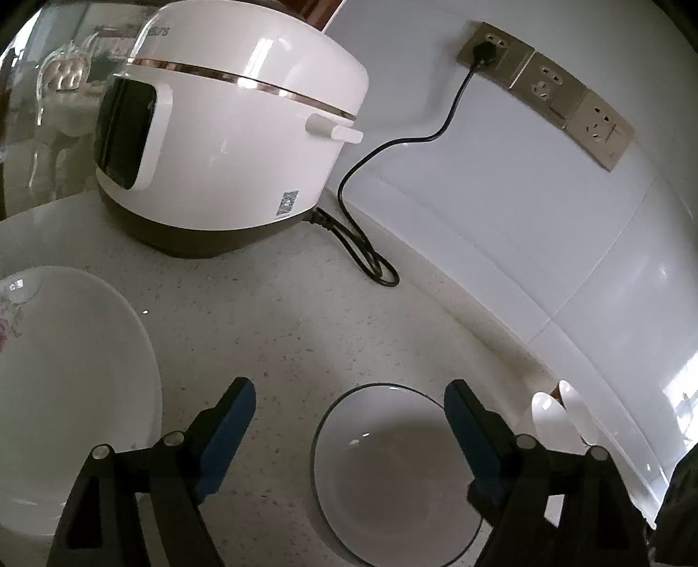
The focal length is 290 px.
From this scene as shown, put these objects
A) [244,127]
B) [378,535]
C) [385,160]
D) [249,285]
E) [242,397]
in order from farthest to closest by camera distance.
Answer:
[385,160] → [249,285] → [244,127] → [378,535] → [242,397]

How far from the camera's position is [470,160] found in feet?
1.055

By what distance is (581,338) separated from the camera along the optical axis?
12.28 inches

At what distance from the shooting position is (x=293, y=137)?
0.640ft

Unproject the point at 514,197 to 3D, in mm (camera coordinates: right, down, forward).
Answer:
(209, -113, 310)

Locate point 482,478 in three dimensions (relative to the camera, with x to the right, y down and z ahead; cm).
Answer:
(4.0, 5.8, 6.4)

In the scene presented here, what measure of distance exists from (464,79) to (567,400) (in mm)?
452

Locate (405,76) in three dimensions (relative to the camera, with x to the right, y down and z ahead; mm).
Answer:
(77, -286, 315)

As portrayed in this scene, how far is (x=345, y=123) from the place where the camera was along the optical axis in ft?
0.787

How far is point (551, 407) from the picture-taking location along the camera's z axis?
233 millimetres

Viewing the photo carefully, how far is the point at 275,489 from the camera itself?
12.6cm

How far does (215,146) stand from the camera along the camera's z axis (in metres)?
0.158

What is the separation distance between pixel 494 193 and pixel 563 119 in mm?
148

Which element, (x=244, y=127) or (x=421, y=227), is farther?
(x=421, y=227)

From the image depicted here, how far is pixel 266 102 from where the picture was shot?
156 millimetres

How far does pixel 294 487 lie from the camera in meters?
0.132

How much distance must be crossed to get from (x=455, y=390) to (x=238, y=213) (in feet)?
0.621

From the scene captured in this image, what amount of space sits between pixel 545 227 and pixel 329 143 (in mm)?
282

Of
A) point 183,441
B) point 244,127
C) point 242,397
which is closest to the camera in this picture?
point 183,441

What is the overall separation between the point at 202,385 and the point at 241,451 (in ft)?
0.156

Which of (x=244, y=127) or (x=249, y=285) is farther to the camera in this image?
(x=249, y=285)

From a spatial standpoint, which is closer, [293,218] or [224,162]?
[224,162]

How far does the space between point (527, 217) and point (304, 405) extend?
13.18 inches
